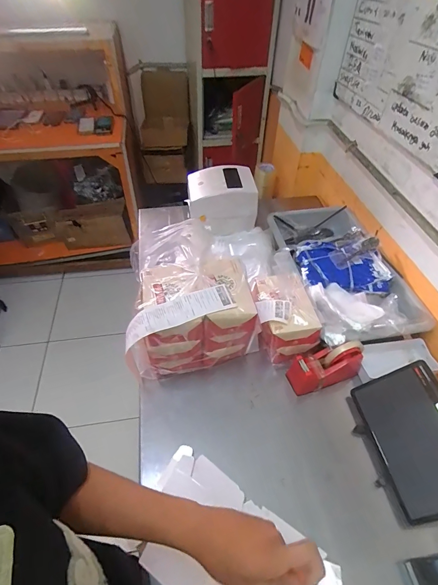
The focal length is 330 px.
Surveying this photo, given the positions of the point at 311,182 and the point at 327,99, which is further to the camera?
the point at 311,182

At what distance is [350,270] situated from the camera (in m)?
0.849

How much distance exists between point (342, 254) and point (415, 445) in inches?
18.36

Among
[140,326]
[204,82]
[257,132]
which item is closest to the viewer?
[140,326]

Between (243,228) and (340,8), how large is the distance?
2.114 feet

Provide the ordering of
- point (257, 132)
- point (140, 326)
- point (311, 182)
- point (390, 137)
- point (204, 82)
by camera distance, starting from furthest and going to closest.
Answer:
point (257, 132), point (204, 82), point (311, 182), point (390, 137), point (140, 326)

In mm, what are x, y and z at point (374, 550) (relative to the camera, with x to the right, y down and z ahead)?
(270, 449, 569)

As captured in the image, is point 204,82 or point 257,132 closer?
point 204,82

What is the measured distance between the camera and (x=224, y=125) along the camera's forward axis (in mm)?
1809

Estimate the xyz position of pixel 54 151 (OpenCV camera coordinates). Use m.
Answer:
(-0.801, -0.685, 1.593)

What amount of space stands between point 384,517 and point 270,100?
1697mm

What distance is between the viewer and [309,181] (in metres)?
1.280

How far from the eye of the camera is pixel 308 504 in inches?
25.16

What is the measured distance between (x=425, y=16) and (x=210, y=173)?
617 mm

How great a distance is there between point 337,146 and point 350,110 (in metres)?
0.131

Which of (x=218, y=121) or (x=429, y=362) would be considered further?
(x=218, y=121)

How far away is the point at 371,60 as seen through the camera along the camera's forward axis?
2.825 ft

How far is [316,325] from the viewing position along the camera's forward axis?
707mm

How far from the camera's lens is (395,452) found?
2.042ft

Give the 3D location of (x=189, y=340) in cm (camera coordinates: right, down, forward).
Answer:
(-6.2, 10.0, 68.2)

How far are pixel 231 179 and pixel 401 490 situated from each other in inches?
34.43

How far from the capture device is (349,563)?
572mm

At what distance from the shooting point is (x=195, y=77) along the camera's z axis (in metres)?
1.530
